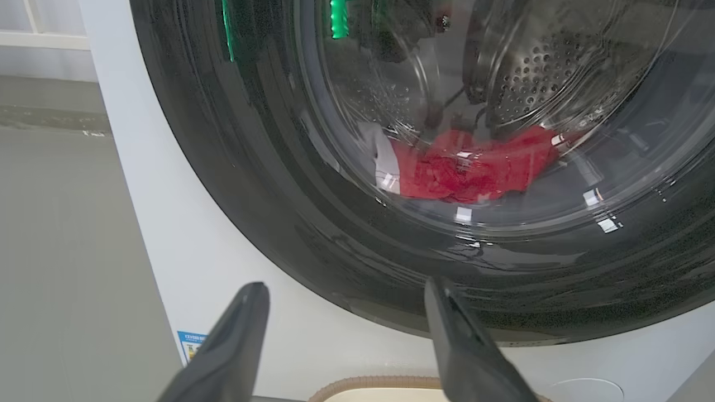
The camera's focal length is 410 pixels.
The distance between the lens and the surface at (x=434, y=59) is 303 millimetres.
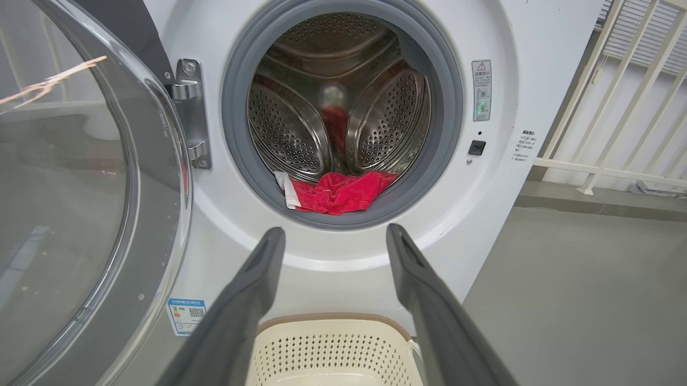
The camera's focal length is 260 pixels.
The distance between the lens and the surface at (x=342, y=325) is 463 millimetres.
